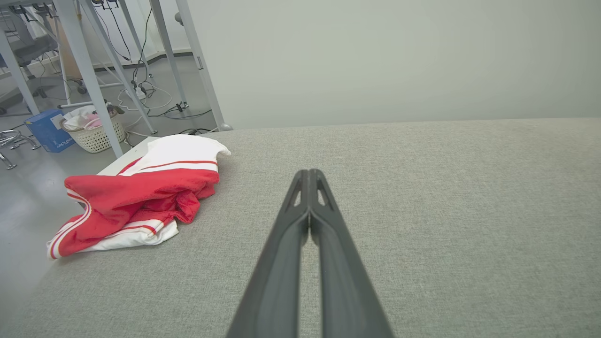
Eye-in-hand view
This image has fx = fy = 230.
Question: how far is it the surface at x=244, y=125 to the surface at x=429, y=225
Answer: 633 millimetres

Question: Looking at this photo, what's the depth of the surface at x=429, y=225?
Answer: 250 millimetres

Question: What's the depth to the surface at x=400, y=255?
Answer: 228 millimetres

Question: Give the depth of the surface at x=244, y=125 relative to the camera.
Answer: 758 millimetres

